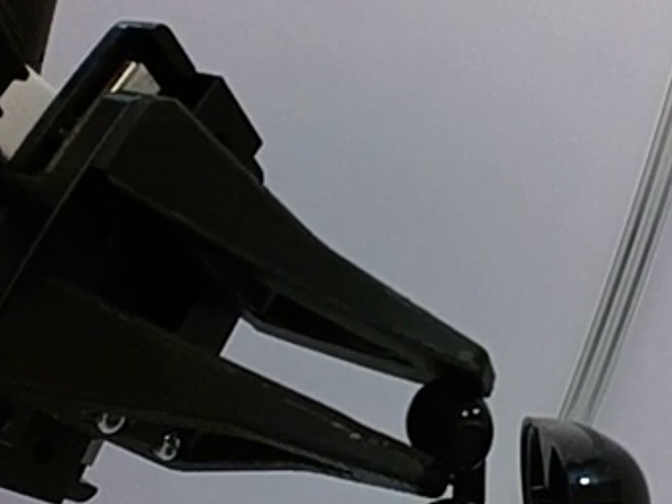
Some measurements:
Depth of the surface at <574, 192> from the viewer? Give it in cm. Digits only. 68.2
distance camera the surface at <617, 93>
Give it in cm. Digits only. 66.9
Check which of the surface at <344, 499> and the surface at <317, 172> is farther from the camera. surface at <344, 499>
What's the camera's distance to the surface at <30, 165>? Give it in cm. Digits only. 12.5
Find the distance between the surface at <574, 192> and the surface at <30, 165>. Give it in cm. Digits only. 64.0
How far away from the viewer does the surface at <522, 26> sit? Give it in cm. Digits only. 61.4
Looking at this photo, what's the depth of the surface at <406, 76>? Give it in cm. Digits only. 59.2
